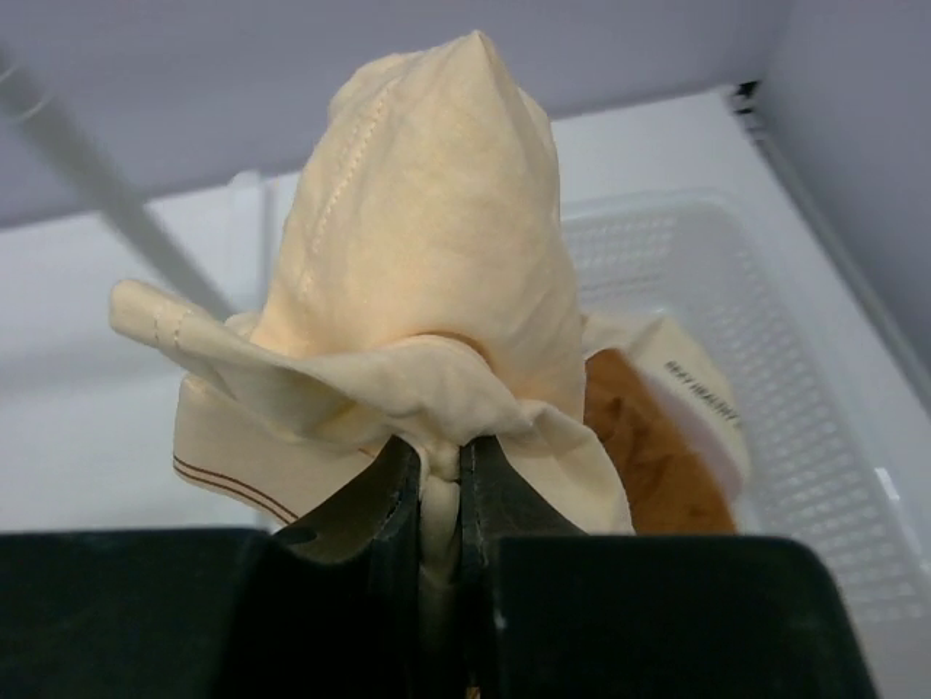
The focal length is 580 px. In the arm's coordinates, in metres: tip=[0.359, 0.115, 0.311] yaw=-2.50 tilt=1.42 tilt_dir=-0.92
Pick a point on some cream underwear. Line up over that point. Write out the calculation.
Cream underwear: at (422, 277)
Going straight down, the gripper lands at: (448, 427)
Offset right in the picture: about -0.004 m
Offset up in the picture: about 0.028 m
Picture right, in the arm's axes = (cos(yaw), sin(yaw)) = (cos(-2.50), sin(-2.50)) = (-0.801, -0.598)
Picture up, in the arm's axes = (-sin(yaw), cos(yaw)) = (0.598, -0.801)
Move = offset right * picture right + offset up * picture up = -0.004 * (-0.801, -0.598) + 0.028 * (0.598, -0.801) = (0.020, -0.020) m
Target = tip + move = (0.359, 0.115) + (0.020, -0.020) = (0.379, 0.095) m
Distance to move = sqrt(0.020^2 + (-0.020)^2) = 0.028 m
Lined up before moving (within 0.02 m)? 0.028 >= 0.02, so no
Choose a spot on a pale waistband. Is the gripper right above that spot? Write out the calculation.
Pale waistband: at (706, 393)
Going straight down, the gripper lands at: (448, 427)
Offset right in the picture: about 0.167 m
Offset up in the picture: about 0.133 m
Picture right, in the arm's axes = (cos(yaw), sin(yaw)) = (cos(-2.50), sin(-2.50)) = (-0.801, -0.598)
Picture up, in the arm's axes = (-sin(yaw), cos(yaw)) = (0.598, -0.801)
Move = offset right * picture right + offset up * picture up = 0.167 * (-0.801, -0.598) + 0.133 * (0.598, -0.801) = (-0.054, -0.206) m
Target = tip + move = (0.359, 0.115) + (-0.054, -0.206) = (0.305, -0.091) m
Distance to move = sqrt((-0.054)^2 + (-0.206)^2) = 0.213 m
Lined up (within 0.02 m)? 0.213 >= 0.02, so no
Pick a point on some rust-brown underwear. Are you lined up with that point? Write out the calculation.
Rust-brown underwear: at (648, 459)
Going straight down, the gripper lands at: (448, 427)
Offset right in the picture: about 0.102 m
Offset up in the picture: about 0.063 m, after correcting for the viewing angle (in raw pixels, the point is below the landing spot)
Picture right, in the arm's axes = (cos(yaw), sin(yaw)) = (cos(-2.50), sin(-2.50)) = (-0.801, -0.598)
Picture up, in the arm's axes = (-sin(yaw), cos(yaw)) = (0.598, -0.801)
Move = offset right * picture right + offset up * picture up = 0.102 * (-0.801, -0.598) + 0.063 * (0.598, -0.801) = (-0.044, -0.111) m
Target = tip + move = (0.359, 0.115) + (-0.044, -0.111) = (0.315, 0.004) m
Distance to move = sqrt((-0.044)^2 + (-0.111)^2) = 0.119 m
Lined up (within 0.02 m)? 0.119 >= 0.02, so no
